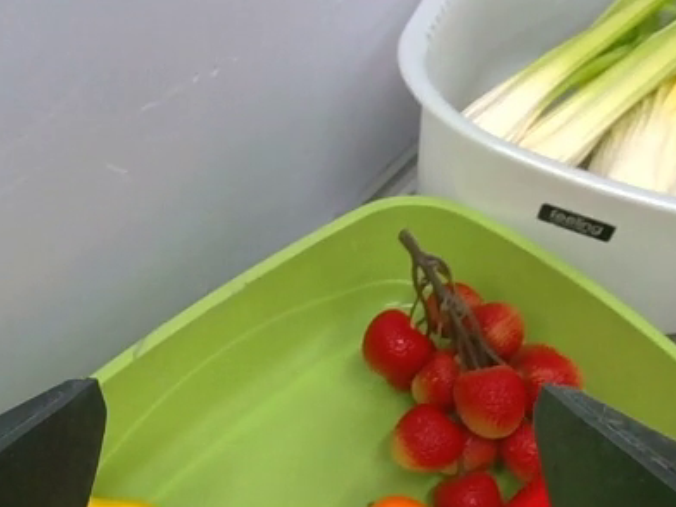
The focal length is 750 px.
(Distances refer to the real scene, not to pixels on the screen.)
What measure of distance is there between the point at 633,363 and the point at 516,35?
34.7cm

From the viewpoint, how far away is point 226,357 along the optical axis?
44.7 centimetres

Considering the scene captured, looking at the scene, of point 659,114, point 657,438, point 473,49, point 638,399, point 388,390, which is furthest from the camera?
point 473,49

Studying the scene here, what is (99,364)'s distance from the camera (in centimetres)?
45.3

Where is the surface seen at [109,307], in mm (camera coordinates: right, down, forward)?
(-135, 32, 437)

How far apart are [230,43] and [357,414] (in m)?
0.232

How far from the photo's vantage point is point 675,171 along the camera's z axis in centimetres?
54.3

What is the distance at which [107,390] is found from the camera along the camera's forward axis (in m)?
0.385

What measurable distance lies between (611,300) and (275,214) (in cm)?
24.2

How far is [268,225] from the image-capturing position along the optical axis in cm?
55.2

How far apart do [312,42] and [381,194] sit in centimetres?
17.7

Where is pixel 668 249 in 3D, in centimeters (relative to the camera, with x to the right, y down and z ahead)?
(19.5, -0.2, 44.3)

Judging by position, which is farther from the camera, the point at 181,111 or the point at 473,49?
the point at 473,49

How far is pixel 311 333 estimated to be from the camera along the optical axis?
1.601 ft

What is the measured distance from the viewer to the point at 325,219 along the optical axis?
2.042 ft

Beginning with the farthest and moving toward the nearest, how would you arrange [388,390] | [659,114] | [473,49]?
[473,49] → [659,114] → [388,390]

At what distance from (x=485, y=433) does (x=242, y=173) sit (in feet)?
0.744

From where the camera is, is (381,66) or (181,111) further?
(381,66)

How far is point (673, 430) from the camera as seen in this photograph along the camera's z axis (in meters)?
0.425

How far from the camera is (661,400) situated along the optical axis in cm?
42.8

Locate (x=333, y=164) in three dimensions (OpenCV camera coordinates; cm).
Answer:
(-0.4, -6.8, 59.0)

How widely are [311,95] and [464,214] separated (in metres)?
0.135
